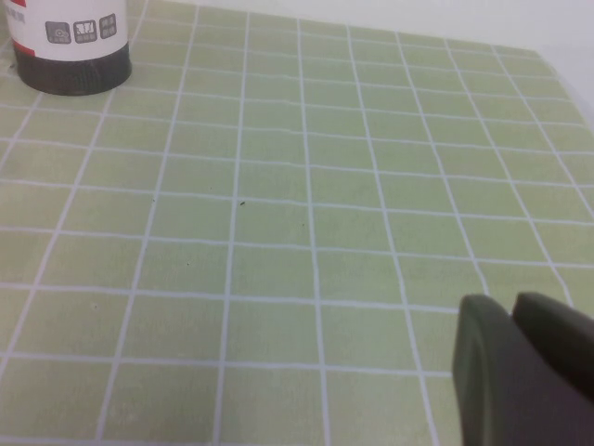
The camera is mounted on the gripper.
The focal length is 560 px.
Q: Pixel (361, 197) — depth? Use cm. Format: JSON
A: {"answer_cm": 30.8}
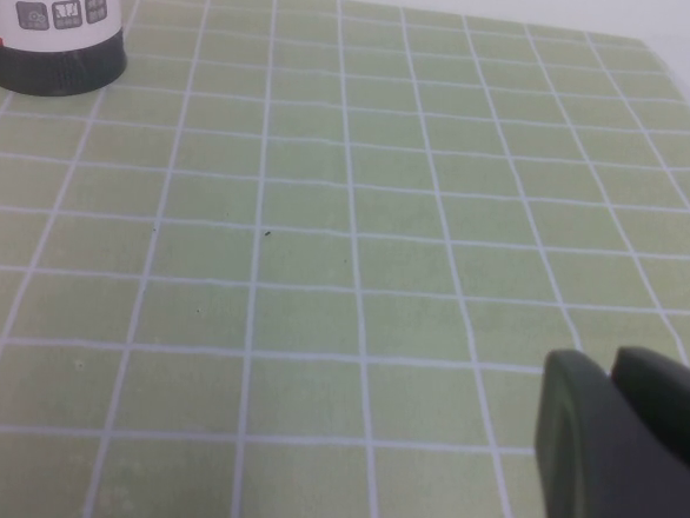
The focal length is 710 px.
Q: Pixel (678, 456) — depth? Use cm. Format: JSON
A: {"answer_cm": 8.5}
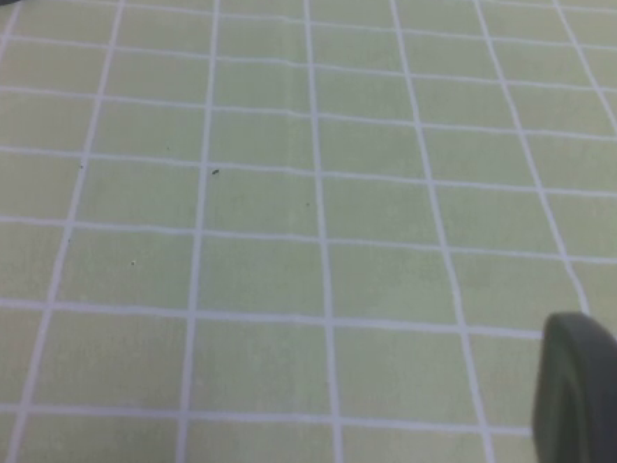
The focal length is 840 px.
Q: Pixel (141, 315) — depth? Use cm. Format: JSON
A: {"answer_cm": 23.6}
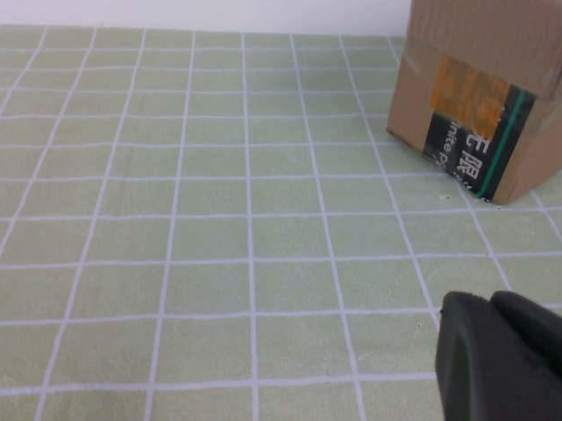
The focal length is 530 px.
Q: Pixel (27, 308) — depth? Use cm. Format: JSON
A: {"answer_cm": 31.1}
